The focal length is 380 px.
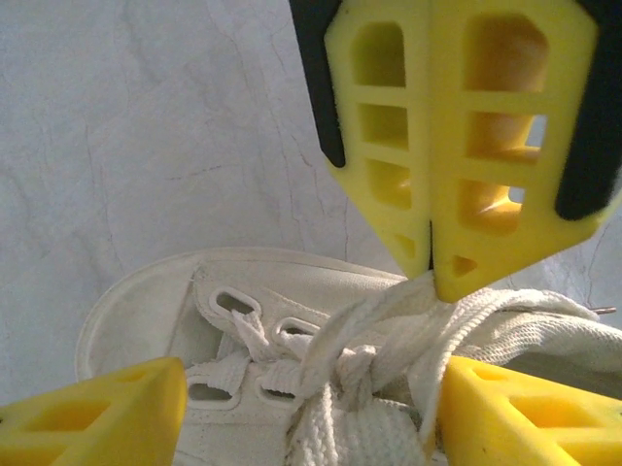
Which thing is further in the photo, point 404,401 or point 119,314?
point 119,314

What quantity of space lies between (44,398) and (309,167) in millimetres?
179

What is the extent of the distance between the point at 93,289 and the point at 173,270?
8.6cm

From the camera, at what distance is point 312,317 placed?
0.469ft

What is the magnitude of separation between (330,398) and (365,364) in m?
0.01

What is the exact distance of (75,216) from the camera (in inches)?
9.48

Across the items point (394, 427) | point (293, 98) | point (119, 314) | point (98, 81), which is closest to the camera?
point (394, 427)

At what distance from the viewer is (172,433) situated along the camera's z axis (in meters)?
0.09

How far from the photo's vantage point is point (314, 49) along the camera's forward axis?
68mm

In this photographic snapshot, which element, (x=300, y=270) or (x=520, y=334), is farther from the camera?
(x=300, y=270)

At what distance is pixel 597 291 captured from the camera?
180mm

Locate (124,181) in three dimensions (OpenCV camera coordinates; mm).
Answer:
(-116, -34, 244)

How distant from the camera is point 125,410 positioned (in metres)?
0.07

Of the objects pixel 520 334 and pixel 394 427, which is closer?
pixel 394 427

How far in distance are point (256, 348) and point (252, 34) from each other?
0.23m

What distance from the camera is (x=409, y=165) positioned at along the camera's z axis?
0.07 meters

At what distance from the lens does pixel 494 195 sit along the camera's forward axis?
72mm

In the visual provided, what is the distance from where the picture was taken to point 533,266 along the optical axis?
0.616 ft

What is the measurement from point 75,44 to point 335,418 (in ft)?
1.14

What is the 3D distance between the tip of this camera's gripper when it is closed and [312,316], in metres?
0.05

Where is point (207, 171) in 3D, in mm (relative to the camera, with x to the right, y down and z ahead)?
(-61, -39, 237)

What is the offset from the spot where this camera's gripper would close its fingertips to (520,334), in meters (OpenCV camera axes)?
(0.059, -0.007, 0.012)

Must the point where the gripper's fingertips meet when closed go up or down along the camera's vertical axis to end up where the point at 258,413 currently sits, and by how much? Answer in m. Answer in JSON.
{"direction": "down", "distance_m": 0.029}

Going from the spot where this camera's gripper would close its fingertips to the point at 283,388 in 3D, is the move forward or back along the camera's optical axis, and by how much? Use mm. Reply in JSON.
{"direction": "forward", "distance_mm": 33}

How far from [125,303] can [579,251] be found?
0.703 ft

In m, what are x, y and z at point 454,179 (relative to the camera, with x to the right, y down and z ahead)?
(0.025, -0.009, 0.064)

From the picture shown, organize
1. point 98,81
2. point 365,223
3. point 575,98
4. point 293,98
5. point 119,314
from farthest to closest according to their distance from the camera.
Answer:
point 98,81 → point 293,98 → point 365,223 → point 119,314 → point 575,98
